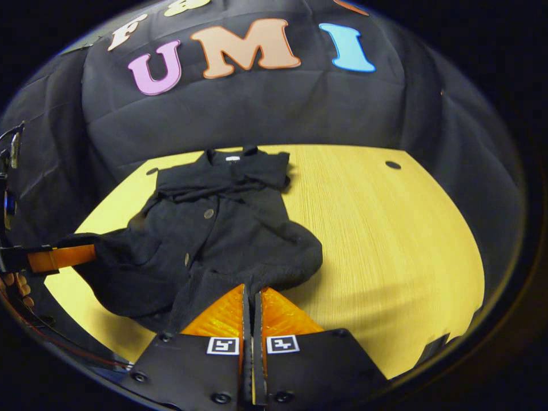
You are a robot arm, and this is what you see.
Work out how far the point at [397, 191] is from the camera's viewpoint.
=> That's 389 mm.
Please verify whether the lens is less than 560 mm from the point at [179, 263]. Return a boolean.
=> True
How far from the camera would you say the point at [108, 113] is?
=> Roughly 577 mm.
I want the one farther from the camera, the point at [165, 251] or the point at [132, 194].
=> The point at [132, 194] is more distant.
